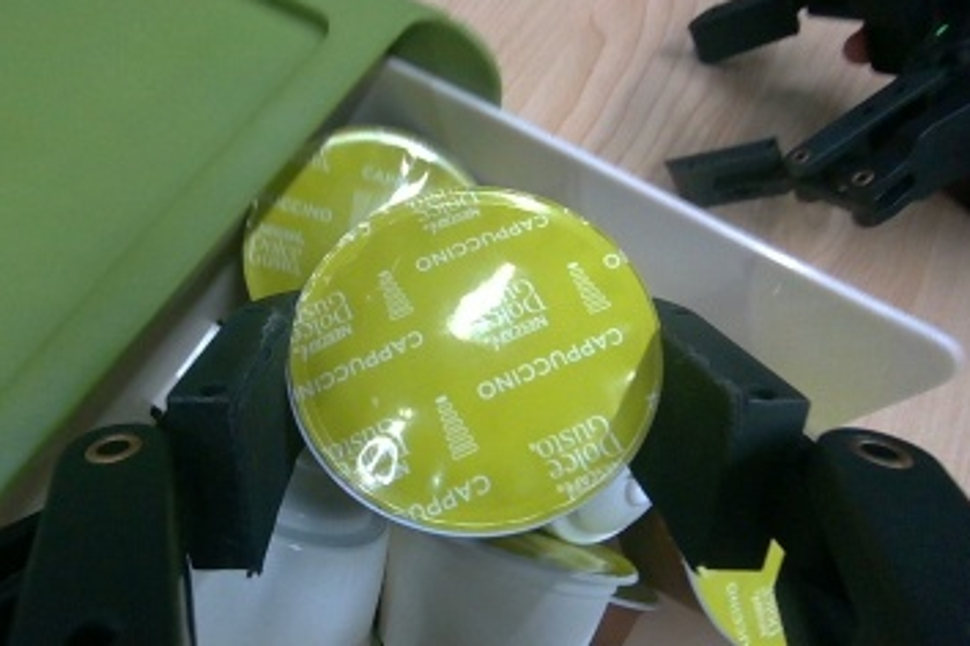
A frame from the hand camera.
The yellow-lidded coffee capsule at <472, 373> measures 5 cm across.
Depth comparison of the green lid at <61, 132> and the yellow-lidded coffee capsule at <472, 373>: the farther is the green lid.
